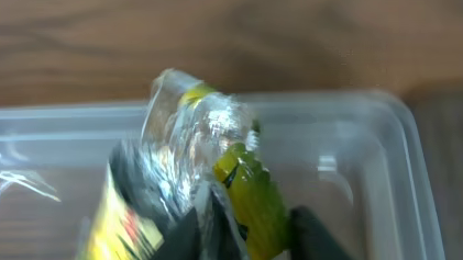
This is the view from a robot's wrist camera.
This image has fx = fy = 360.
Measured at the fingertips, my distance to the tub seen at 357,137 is 131 mm.
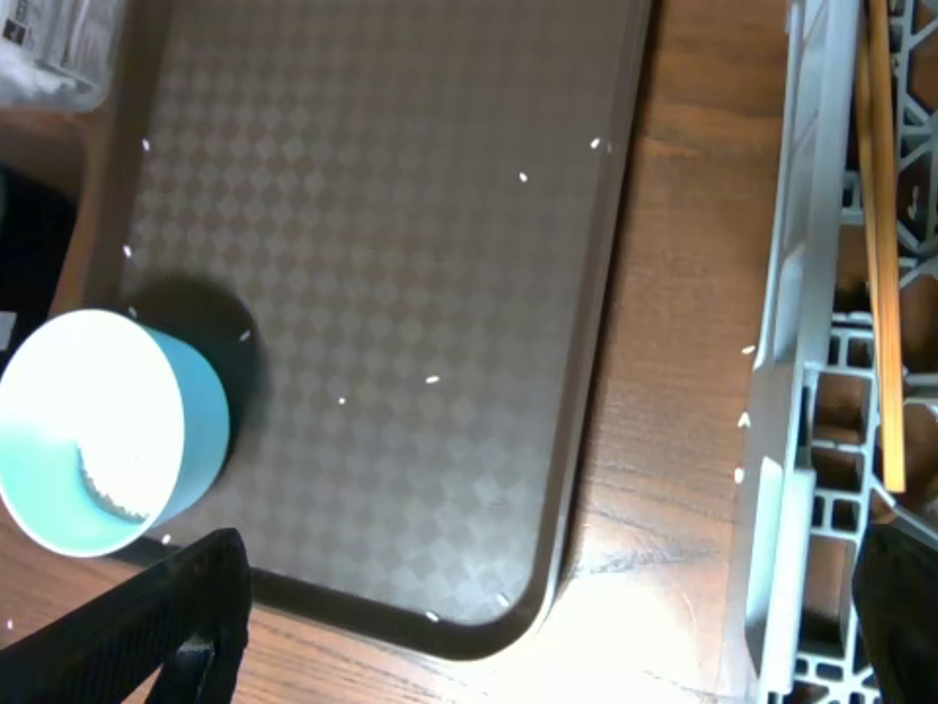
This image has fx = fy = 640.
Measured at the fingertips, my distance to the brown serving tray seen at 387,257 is 263 mm.
